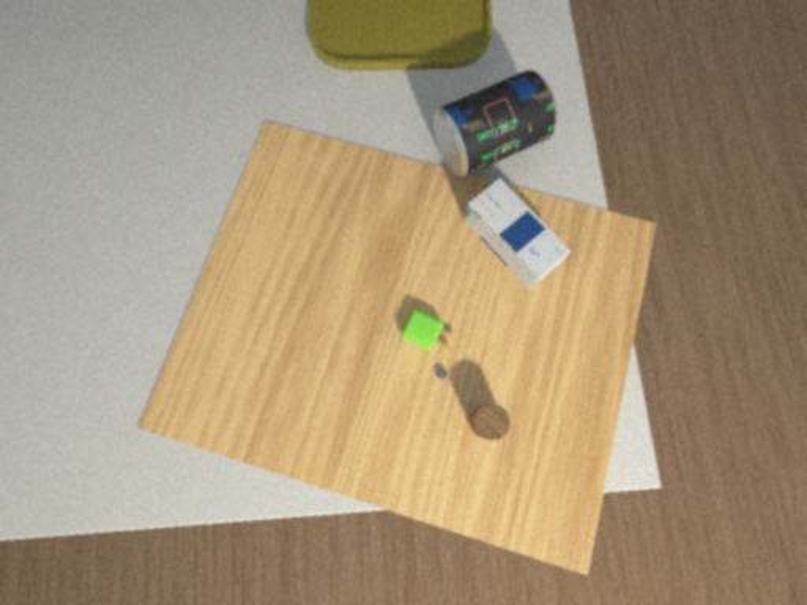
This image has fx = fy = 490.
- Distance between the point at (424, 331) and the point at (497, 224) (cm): 13 cm
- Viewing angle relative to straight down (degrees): 14 degrees
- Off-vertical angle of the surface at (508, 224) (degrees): 90 degrees
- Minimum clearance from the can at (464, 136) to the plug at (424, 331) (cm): 15 cm
